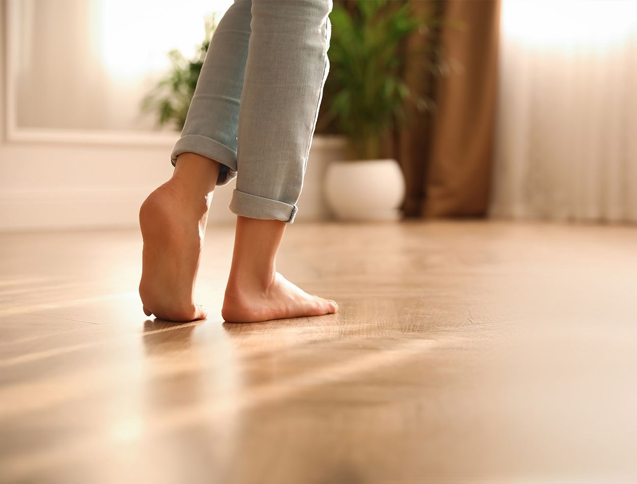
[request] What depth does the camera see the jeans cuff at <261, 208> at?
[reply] ~1.80 m.
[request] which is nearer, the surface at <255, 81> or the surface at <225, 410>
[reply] The surface at <225, 410>.
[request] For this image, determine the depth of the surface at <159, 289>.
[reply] ~1.84 m.
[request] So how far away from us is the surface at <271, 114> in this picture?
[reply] ~1.79 m.
